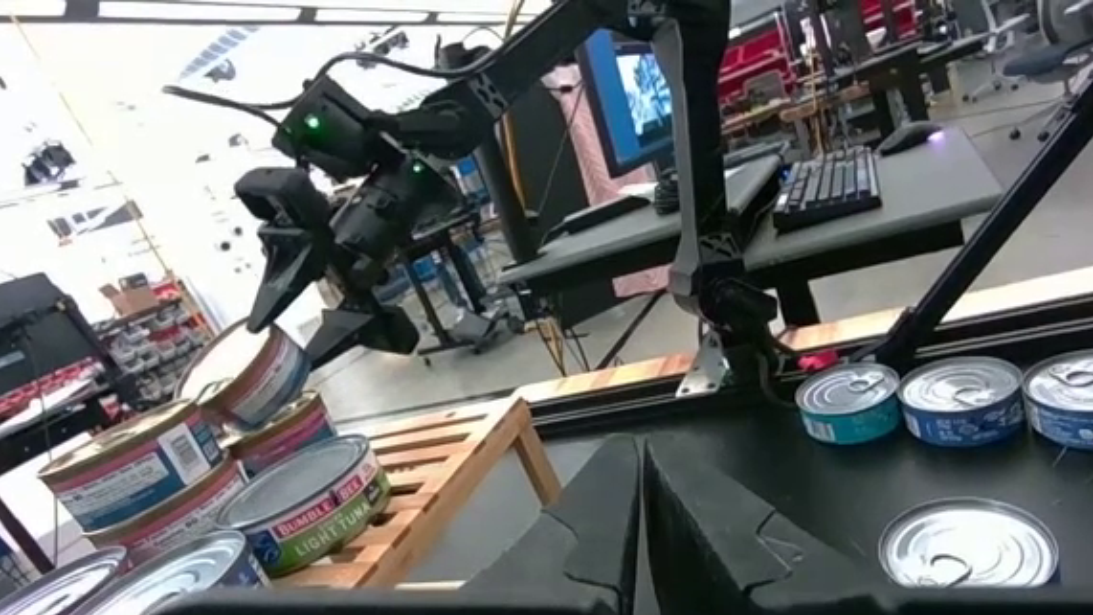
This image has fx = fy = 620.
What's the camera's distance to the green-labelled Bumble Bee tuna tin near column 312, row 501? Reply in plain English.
By my estimate, the green-labelled Bumble Bee tuna tin near column 312, row 501 is 30.3 cm from the camera.
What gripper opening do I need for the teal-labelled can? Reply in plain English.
The true width of the teal-labelled can is 7.7 cm.
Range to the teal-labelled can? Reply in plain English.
The camera is separated from the teal-labelled can by 52.9 cm.
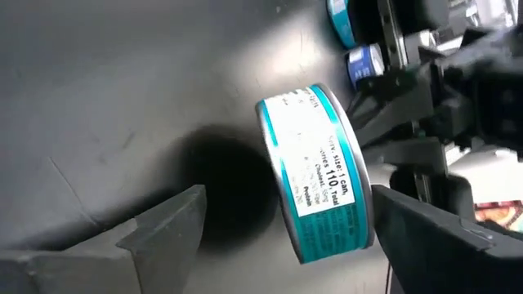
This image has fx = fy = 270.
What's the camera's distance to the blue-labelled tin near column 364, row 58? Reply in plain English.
By my estimate, the blue-labelled tin near column 364, row 58 is 34.0 cm from the camera.
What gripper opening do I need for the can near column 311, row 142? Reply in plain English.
The true width of the can near column 311, row 142 is 3.3 cm.
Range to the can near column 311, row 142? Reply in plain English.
The camera is separated from the can near column 311, row 142 by 10.2 cm.
